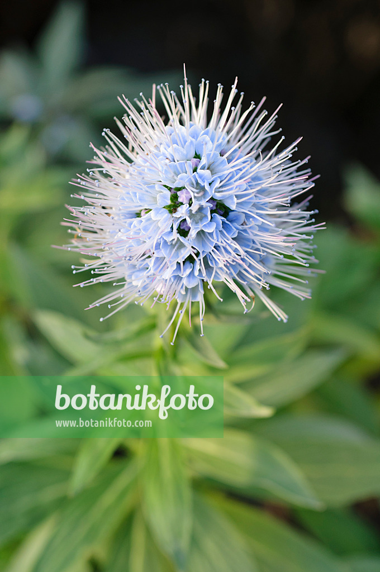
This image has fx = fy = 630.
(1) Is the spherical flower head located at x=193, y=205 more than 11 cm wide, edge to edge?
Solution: No.
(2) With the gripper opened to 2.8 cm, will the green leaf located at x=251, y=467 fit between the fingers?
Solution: Yes.
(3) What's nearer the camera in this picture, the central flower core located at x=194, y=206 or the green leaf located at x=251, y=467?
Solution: central flower core
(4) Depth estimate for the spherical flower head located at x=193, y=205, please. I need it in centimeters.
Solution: 13.6
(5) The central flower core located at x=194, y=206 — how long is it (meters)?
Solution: 0.039
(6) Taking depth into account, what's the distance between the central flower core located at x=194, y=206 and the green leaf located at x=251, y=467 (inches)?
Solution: 3.5
